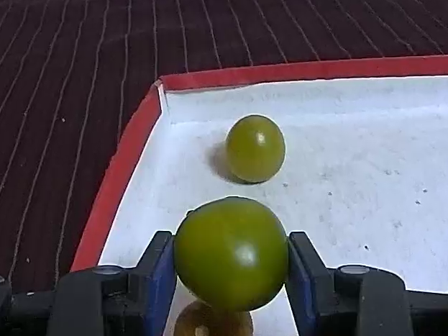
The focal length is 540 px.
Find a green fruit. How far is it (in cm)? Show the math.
Pixel: (231, 254)
Opposite edges: (231, 196), (231, 311)
Span in pixels = 311 - 196 = 115 px
True span ≈ 3.0 cm
Depth = focal length * true span / span in pixels = 540 * 3.0 / 115 = 14.1 cm
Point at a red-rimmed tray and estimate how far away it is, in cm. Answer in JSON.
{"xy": [394, 67], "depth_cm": 31.2}
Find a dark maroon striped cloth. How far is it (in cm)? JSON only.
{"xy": [20, 98], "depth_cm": 39.6}
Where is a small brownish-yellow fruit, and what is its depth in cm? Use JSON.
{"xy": [213, 329], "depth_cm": 18.1}
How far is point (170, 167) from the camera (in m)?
0.301
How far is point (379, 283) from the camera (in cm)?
9.7
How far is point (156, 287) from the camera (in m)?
0.111
